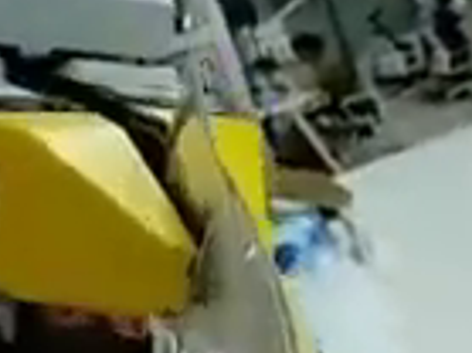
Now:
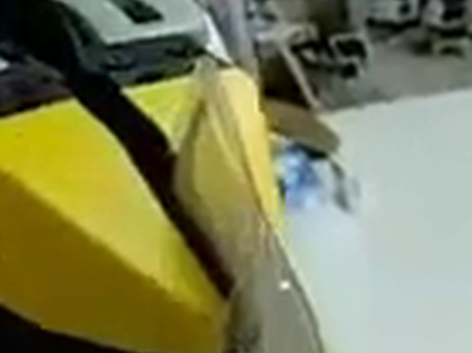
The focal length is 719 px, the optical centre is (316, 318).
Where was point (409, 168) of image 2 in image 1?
[423, 213]
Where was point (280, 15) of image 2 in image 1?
[289, 85]
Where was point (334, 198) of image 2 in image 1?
[349, 254]
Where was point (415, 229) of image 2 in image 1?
[431, 271]
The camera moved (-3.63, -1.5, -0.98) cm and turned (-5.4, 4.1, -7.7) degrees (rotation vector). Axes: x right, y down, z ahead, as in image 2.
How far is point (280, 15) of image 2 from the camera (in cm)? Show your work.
Match in image 1: (289, 85)
Lens distortion: too large to triangulate
Depth ≈ 534.0 cm
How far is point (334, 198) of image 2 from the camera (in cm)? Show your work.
Match in image 1: (349, 254)
Lens distortion: small
Corrected for the turn = (349, 254) rotated by (5.4, -4.1, 7.7) degrees = (311, 187)
Parallax in x = 311 - 334 = -23 px
Pixels from centre = 311 - 316 = -5 px
Depth = (focal length * move right - pixels from centre * move ahead) / parallax = (719 * (-3.63) - (-5) * (-0.98)) / (-23) = (-2609.97 - 4.9) / (-23) = -2614.87 / (-23) = 113.7 cm
